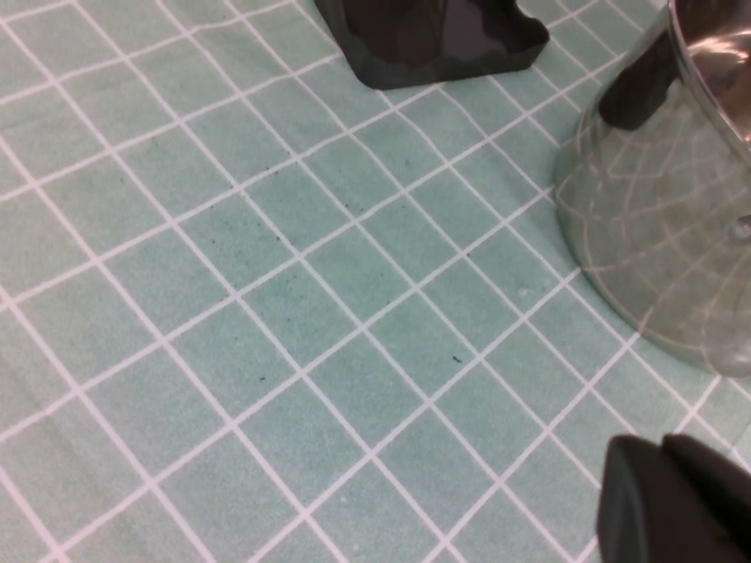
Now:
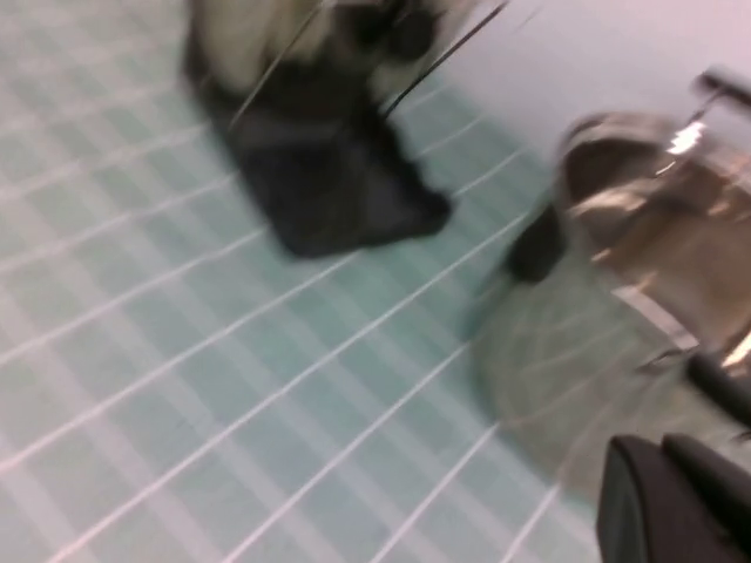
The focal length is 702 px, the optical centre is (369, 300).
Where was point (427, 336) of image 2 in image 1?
[507, 178]
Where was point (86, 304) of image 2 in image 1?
[157, 118]
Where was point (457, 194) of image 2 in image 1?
[550, 26]
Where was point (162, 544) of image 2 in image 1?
[236, 359]
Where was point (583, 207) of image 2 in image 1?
[693, 49]
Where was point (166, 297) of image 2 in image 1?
[237, 117]
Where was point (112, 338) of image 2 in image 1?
[183, 155]
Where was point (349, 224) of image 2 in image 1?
[431, 51]
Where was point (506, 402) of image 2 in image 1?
[587, 251]
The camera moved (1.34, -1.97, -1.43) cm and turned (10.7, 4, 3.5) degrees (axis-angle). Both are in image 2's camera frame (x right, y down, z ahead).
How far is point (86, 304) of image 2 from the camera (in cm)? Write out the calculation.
Same point in image 1: (157, 118)
Lens distortion: small
Corrected for the turn = (157, 118) rotated by (-10.7, -4, -3.5) degrees = (102, 265)
Parallax in y = 265 − 304 = -39 px
Pixels from centre = 265 − 300 = -35 px
Depth = (focal length × move down − pixels from centre × move ahead) / parallax = (702 × (-1.97) − (-35) × (-1.43)) / (-39) = (-1382.94 − 50.05) / (-39) = -1432.99 / (-39) = 36.7 cm
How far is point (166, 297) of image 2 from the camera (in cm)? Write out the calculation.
Same point in image 1: (237, 117)
Lens distortion: small
Corrected for the turn = (237, 117) rotated by (-10.7, -4, -3.5) degrees = (183, 260)
Parallax in y = 260 − 297 = -37 px
Pixels from centre = 260 − 300 = -40 px
Depth = (focal length × move down − pixels from centre × move ahead) / parallax = (702 × (-1.97) − (-40) × (-1.43)) / (-37) = (-1382.94 − 57.2) / (-37) = -1440.14 / (-37) = 38.9 cm
